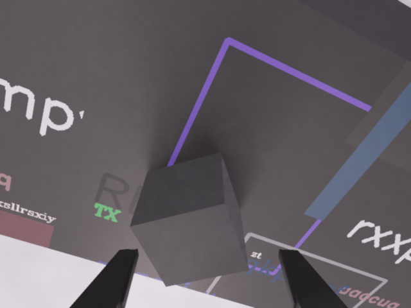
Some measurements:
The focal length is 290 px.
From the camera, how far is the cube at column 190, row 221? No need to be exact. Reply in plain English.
Looks like 0.15 m.
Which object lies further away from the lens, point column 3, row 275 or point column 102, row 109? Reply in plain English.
Point column 3, row 275.
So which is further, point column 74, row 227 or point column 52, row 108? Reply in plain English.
Point column 74, row 227 is further away.
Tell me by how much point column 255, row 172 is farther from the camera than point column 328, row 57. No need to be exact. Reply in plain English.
Close to 0.04 m.
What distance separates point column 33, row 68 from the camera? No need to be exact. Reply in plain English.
That's 0.16 m.
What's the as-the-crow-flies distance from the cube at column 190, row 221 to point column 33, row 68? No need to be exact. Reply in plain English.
Roughly 0.12 m in a straight line.
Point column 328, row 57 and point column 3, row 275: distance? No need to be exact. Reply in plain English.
Somewhere around 0.30 m.
